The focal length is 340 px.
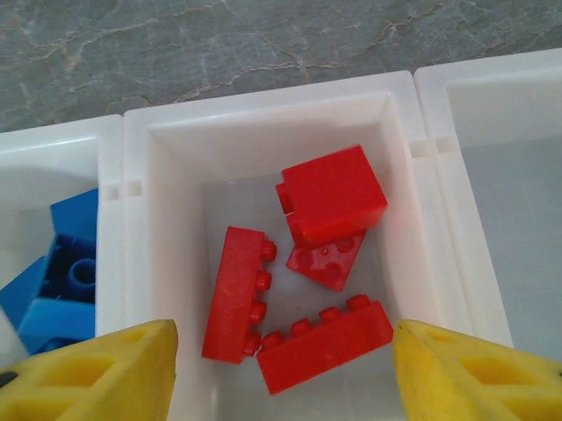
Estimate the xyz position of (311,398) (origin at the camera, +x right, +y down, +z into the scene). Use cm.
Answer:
(1.4, 10.2, 18.2)

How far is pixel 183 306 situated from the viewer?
0.152 meters

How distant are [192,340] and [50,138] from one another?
10.8 cm

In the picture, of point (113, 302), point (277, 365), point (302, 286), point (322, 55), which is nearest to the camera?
point (113, 302)

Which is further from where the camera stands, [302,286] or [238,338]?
[302,286]

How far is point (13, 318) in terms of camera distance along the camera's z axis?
0.561 ft

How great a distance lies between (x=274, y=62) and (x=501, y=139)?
152 millimetres

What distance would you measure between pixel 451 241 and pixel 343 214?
4.5 cm

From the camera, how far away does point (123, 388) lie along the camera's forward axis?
0.211ft

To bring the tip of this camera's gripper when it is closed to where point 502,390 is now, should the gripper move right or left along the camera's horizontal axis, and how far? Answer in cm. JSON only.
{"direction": "right", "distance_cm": 3.7}

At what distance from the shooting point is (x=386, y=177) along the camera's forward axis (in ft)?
0.523

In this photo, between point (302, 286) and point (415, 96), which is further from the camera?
point (302, 286)

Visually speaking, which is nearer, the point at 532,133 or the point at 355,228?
the point at 355,228

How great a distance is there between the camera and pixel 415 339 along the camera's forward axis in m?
0.079

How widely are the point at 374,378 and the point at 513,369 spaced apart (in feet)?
0.422

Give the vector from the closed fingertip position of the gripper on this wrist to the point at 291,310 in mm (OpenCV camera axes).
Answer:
(4, 22, 99)

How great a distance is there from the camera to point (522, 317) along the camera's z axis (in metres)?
0.184

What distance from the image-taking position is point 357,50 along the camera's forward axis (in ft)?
0.763

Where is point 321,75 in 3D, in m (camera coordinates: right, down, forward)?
(0.025, -0.089, 0.230)

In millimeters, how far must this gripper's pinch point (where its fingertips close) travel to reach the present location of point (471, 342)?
45

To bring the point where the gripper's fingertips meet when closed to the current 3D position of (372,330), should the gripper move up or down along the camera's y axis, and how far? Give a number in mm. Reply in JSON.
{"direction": "down", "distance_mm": 21}

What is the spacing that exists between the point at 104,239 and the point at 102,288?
1.8 centimetres

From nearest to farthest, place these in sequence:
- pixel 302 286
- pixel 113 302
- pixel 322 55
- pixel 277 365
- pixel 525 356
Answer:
pixel 525 356, pixel 113 302, pixel 277 365, pixel 302 286, pixel 322 55

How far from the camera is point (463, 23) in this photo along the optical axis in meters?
0.232

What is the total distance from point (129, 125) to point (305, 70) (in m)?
0.134

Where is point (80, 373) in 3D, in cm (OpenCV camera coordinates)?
(-4.3, 3.5, 7.2)

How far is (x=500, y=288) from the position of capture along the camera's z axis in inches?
7.42
